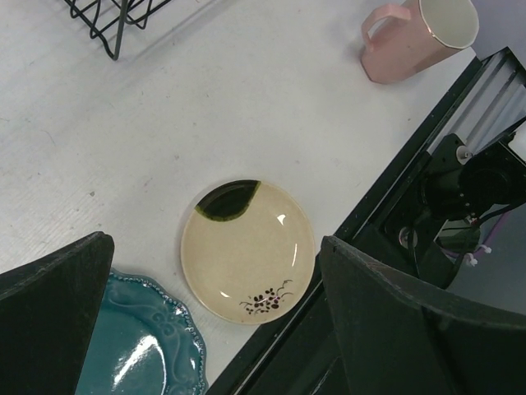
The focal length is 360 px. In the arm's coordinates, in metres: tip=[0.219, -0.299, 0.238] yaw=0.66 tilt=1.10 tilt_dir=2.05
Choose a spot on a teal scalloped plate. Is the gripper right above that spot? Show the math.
Teal scalloped plate: pixel (135, 346)
Spot straight below the gripper: (149, 257)
Error right in the image ~ -0.011 m
Error up in the image ~ -0.084 m
Image right, in the arm's axes = (cos(yaw), sin(yaw)) = (cos(0.66), sin(0.66)) = (0.790, 0.613)
Image up, in the arm's axes = (-sin(yaw), cos(yaw)) = (-0.613, 0.790)
Move = error right * image right + error up * image up = -0.011 * (0.790, 0.613) + (-0.084) * (-0.613, 0.790) = (0.043, -0.073) m
New position = tip + move = (0.219, -0.299) + (0.043, -0.073) = (0.262, -0.372) m
Length of the move = sqrt(0.043**2 + (-0.073)**2) = 0.085 m
Lined up (within 0.02 m)? 0.085 >= 0.02, so no
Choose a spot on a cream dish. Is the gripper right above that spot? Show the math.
Cream dish: pixel (247, 249)
Spot straight below the gripper: (149, 257)
Error right in the image ~ 0.104 m
Error up in the image ~ 0.010 m
Image right, in the arm's axes = (cos(yaw), sin(yaw)) = (cos(0.66), sin(0.66)) = (0.790, 0.613)
Image up, in the arm's axes = (-sin(yaw), cos(yaw)) = (-0.613, 0.790)
Move = error right * image right + error up * image up = 0.104 * (0.790, 0.613) + 0.010 * (-0.613, 0.790) = (0.076, 0.072) m
New position = tip + move = (0.219, -0.299) + (0.076, 0.072) = (0.295, -0.227) m
Length of the move = sqrt(0.076**2 + 0.072**2) = 0.105 m
Lined up (within 0.02 m)? 0.105 >= 0.02, so no
